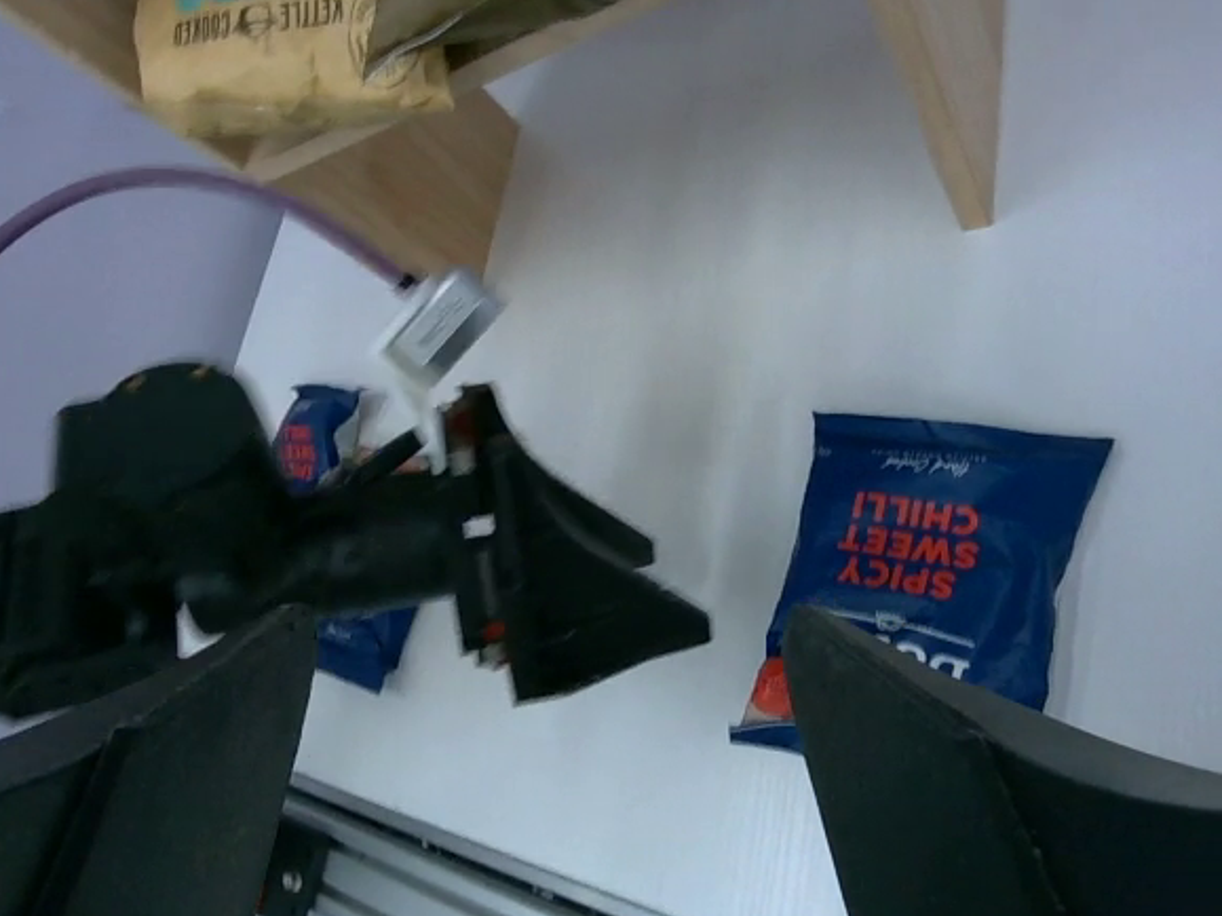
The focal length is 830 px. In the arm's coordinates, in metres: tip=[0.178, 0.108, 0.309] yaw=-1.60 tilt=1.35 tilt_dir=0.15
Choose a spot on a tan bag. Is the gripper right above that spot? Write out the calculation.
Tan bag: pixel (231, 62)
Spot straight below the gripper: (958, 765)
Offset right in the image: about -0.212 m
Offset up in the image: about 0.330 m
Image right, in the arm's axes = (cos(yaw), sin(yaw)) = (cos(-1.60), sin(-1.60)) = (-0.029, -1.000)
Image up, in the arm's axes = (-sin(yaw), cos(yaw)) = (1.000, -0.029)
Move = offset right * image right + offset up * image up = -0.212 * (-0.029, -1.000) + 0.330 * (1.000, -0.029) = (0.336, 0.202) m
Target = tip + move = (0.178, 0.108) + (0.336, 0.202) = (0.514, 0.310) m
Length of the move = sqrt(0.336^2 + 0.202^2) = 0.392 m
Lined up (within 0.02 m)? 0.392 >= 0.02, so no
